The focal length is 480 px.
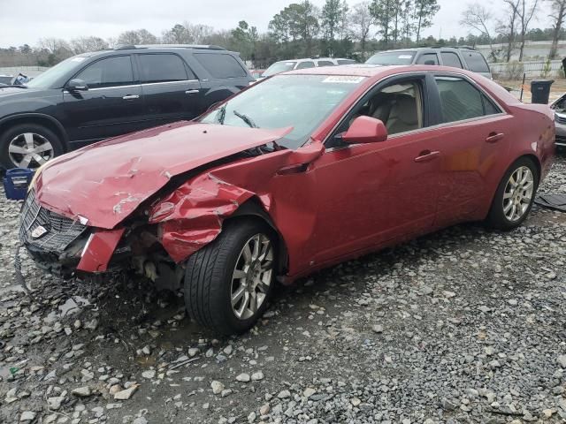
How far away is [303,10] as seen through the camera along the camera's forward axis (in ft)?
167

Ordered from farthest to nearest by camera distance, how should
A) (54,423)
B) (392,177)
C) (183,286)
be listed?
(392,177)
(183,286)
(54,423)

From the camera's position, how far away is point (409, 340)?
117 inches

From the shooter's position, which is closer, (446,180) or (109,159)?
(109,159)

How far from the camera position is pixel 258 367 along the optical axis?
272 centimetres

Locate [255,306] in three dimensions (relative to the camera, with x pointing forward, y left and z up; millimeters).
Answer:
(3035, 175, -593)

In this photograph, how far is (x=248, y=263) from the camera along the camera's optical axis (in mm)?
2895

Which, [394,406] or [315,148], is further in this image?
[315,148]

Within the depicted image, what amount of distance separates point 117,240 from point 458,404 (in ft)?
6.40

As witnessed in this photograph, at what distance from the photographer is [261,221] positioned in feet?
9.57

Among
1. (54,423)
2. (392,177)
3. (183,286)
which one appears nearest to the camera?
(54,423)

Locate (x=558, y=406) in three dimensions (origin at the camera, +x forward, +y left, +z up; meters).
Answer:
(2.44, -1.39, -0.99)

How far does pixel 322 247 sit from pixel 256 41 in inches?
1911

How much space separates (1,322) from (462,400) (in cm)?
288

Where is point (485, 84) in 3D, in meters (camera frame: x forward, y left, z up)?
(4.49, -1.89, 1.19)

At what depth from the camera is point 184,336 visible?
3.00 meters

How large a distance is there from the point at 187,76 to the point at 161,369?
20.3 feet

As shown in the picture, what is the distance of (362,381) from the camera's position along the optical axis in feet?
8.56

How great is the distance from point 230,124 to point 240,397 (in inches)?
83.1

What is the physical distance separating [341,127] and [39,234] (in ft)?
6.70

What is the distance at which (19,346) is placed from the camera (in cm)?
292

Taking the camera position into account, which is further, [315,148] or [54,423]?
[315,148]

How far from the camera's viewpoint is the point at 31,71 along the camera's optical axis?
38.1 m
